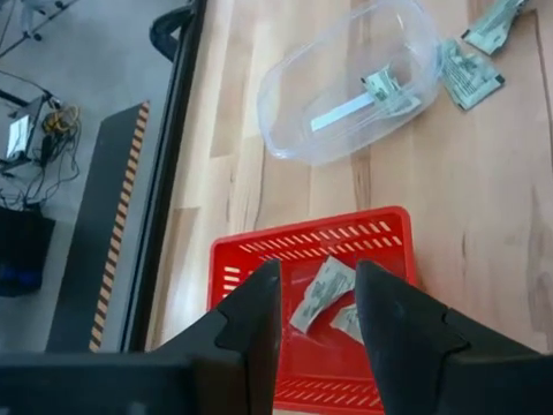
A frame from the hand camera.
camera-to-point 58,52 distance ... 3.10 meters
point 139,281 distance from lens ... 0.39 meters
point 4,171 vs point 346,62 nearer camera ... point 346,62
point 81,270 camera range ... 1.94 meters
